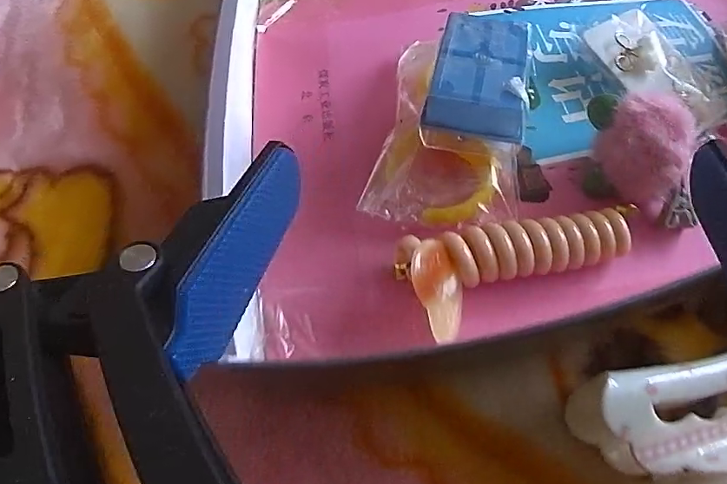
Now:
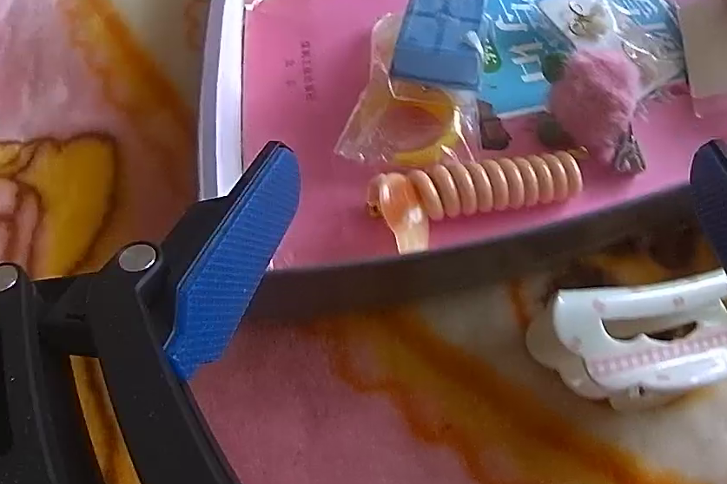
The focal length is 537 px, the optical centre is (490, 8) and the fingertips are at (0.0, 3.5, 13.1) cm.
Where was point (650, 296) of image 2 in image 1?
[702, 372]
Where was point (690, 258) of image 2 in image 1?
out of view
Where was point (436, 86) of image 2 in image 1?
[473, 136]
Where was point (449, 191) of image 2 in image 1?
[486, 254]
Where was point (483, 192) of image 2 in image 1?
[524, 256]
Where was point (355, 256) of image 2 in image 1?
[382, 339]
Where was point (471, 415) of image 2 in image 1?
out of view
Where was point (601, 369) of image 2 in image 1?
[649, 454]
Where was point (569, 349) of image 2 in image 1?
[616, 434]
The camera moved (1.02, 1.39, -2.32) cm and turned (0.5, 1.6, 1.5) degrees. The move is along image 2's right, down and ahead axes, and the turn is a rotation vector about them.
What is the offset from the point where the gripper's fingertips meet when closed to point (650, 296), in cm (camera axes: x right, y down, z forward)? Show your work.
Same point in image 1: (702, 372)
Lens distortion: too large to triangulate
Estimated depth ≈ 13.3 cm
Right of the camera ≈ 4.6 cm
Down from the camera ≈ 8.3 cm
From the fingertips = (right, down, depth) − fingertips = (4.6, 8.3, 13.3) − (0.0, 3.5, 13.1) = (4.6, 4.8, 0.2) cm
Between the fingers? no
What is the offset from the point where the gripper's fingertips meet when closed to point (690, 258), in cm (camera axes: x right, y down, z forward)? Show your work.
Same point in image 1: out of view, so can't triangulate
Estimated depth ≈ 16.9 cm
Right of the camera ≈ 7.2 cm
Down from the camera ≈ 9.0 cm
From the fingertips = (right, down, depth) − fingertips = (7.2, 9.0, 16.9) − (0.0, 3.5, 13.1) = (7.2, 5.5, 3.8) cm
Between the fingers? no
